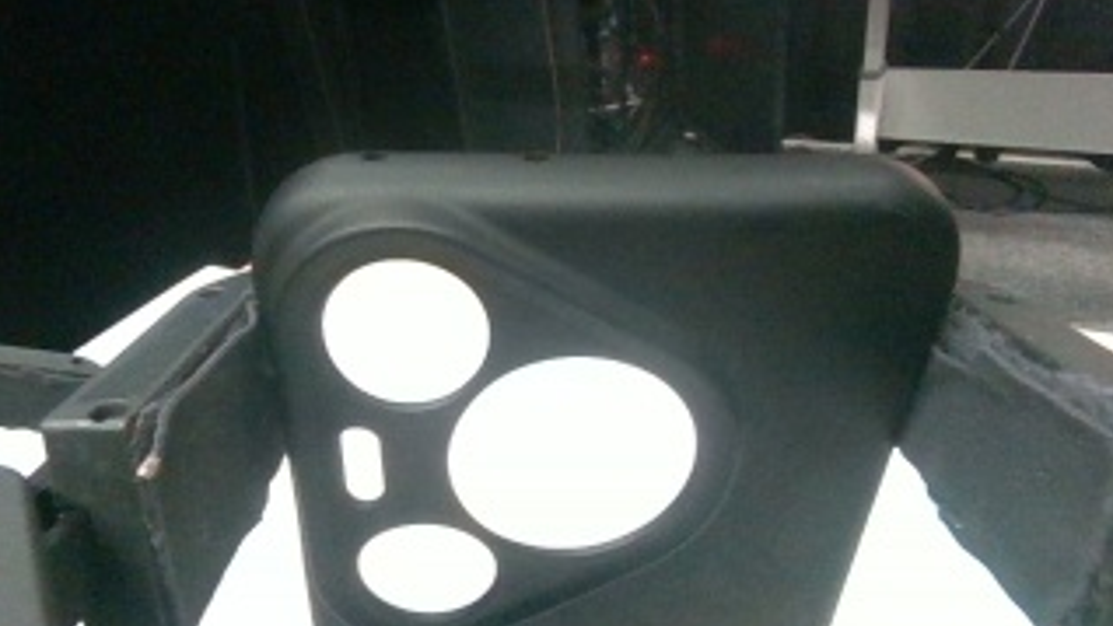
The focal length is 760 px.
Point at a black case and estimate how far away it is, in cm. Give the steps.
Pixel: (747, 274)
Endpoints: (288, 423), (901, 423)
Span in the image = 901 - 288 = 613 px
Real span ~ 7.1 cm
Distance = focal length * real span / span in the image = 760 * 7.1 / 613 = 8.8 cm
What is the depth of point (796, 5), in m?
1.71
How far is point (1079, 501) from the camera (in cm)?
6.8
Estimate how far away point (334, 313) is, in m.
0.08
